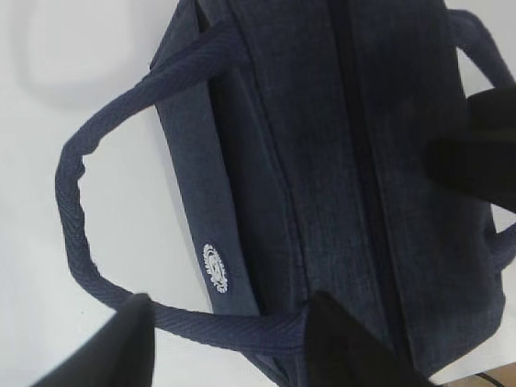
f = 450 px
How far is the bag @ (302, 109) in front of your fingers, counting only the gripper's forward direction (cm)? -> 6.9 cm
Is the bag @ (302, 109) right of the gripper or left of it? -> Right
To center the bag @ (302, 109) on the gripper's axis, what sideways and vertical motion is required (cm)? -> Right: 2.6 cm / up: 4.9 cm
